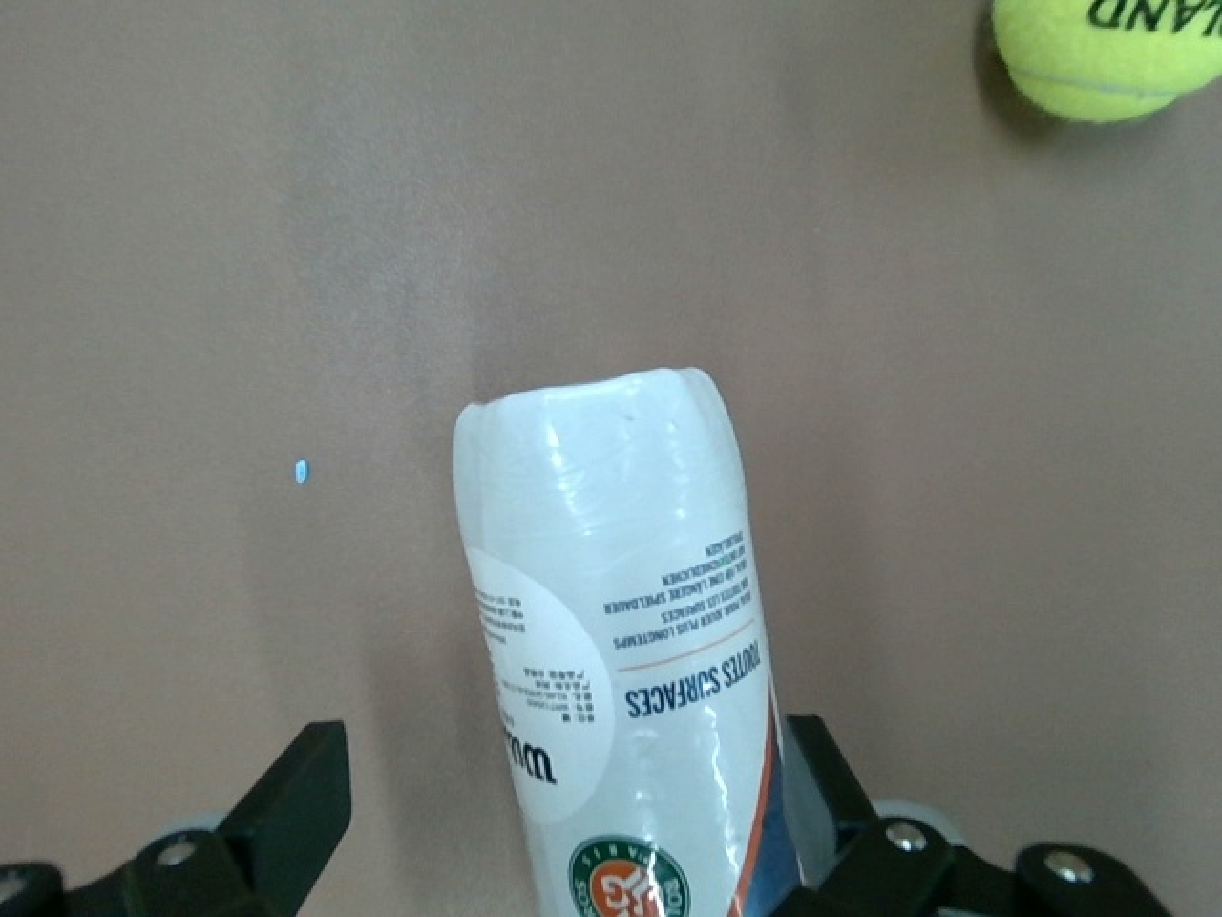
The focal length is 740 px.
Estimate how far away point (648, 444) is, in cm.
16.7
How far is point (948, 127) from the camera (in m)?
0.234
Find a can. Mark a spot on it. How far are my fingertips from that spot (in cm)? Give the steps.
Where the fingertips would meet: at (566, 730), depth ≈ 16.4 cm
Can: at (613, 648), depth ≈ 16.6 cm
Forward = object depth − fingertip depth = 16.6 − 16.4 = 0.2 cm
Right of the fingertips ≈ 1.0 cm
Down from the fingertips ≈ -1.8 cm
Straight-line distance = √(forward² + right² + down²) = √(0.2² + 1.0² + (-1.8)²) = 2.1 cm
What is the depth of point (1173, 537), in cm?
25.1
